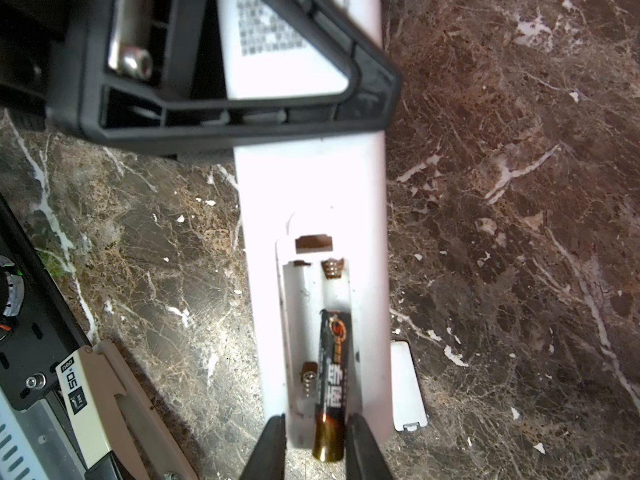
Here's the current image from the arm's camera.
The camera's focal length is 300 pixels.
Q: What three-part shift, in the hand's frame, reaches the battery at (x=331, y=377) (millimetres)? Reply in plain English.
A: Estimate: 7 mm right, 17 mm up and 5 mm forward.
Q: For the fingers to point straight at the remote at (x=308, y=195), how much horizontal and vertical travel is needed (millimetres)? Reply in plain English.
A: 0 mm left and 64 mm up, then it's aligned.
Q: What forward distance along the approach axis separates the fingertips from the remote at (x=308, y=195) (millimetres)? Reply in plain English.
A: 30 mm from the fingertips.
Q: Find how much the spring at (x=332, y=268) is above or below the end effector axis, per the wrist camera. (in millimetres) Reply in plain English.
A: You need 41 mm up.
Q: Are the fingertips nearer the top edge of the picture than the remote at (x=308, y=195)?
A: No.
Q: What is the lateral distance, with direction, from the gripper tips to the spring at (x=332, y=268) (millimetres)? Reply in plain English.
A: Around 8 mm right.
